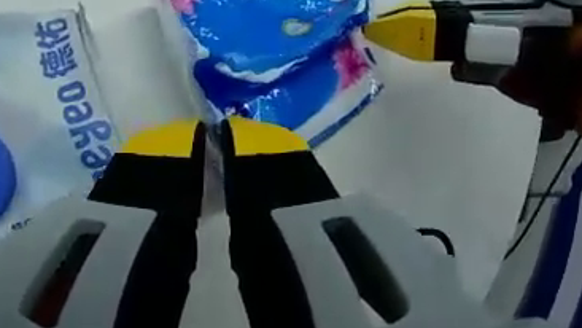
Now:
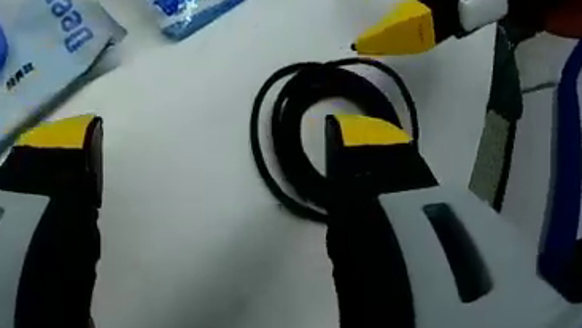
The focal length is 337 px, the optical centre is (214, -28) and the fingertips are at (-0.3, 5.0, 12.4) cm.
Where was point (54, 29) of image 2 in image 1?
[84, 182]
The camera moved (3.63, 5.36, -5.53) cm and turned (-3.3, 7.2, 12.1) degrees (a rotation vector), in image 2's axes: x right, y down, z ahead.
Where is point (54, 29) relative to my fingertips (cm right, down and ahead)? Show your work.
Match in image 1: (84, 182)
Lens distortion: too large to triangulate
Depth ≈ 15.8 cm
Right of the camera ≈ -8.2 cm
Down from the camera ≈ 2.9 cm
From the fingertips = (right, down, depth) - fingertips = (-8.2, 2.9, 15.8) - (-0.3, 5.0, 12.4) = (-7.9, -2.1, 3.4) cm
Between the fingers? no
